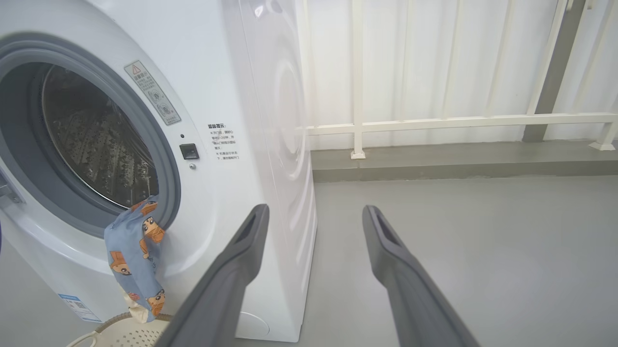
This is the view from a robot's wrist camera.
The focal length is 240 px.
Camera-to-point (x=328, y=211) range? 96.7 centimeters
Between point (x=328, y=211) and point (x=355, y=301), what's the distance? 41.8 centimeters
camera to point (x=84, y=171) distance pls 48.7 centimeters
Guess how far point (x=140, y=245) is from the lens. 38.0 centimeters
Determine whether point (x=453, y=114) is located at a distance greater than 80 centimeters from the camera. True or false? true
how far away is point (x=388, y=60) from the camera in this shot 103.9 centimeters
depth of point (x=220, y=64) 24.1 centimeters
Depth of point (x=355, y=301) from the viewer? 60.3 centimeters
